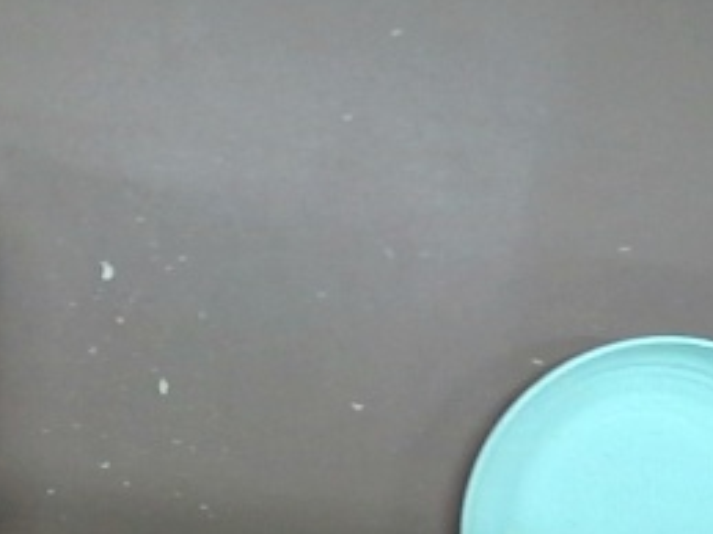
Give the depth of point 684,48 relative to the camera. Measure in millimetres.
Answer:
About 570 millimetres from the camera.
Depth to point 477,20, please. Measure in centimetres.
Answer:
Somewhere near 56.1 centimetres.
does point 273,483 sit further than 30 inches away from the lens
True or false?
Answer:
False
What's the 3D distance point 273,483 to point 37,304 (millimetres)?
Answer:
Straight line: 152 millimetres.
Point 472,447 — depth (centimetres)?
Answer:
Around 55.2 centimetres.
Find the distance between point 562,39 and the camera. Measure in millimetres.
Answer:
Maybe 565 millimetres.
